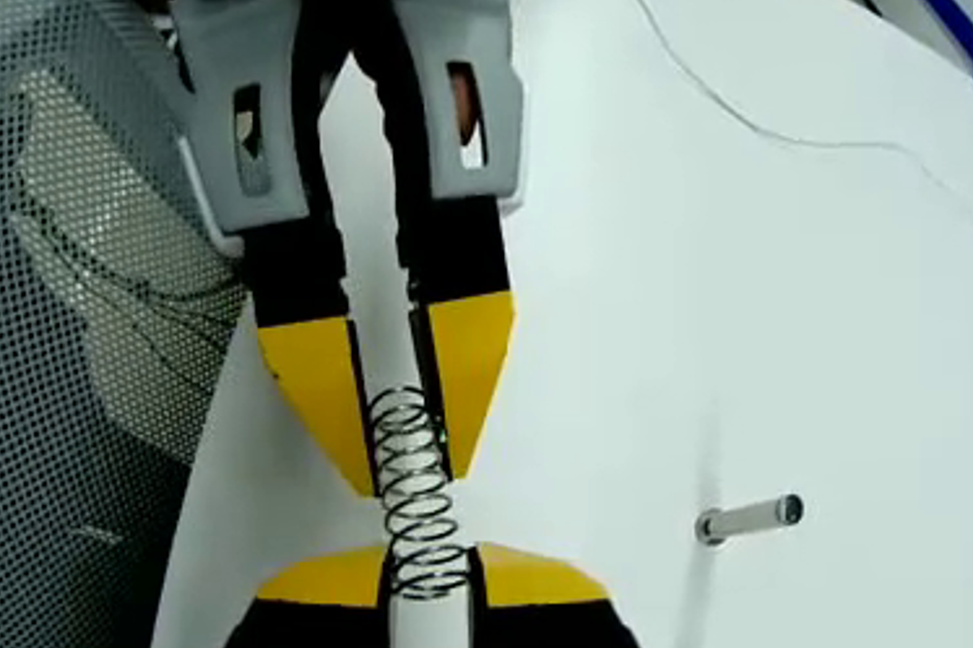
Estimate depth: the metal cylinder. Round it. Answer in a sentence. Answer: The distance between the lens and the metal cylinder is 0.19 m.
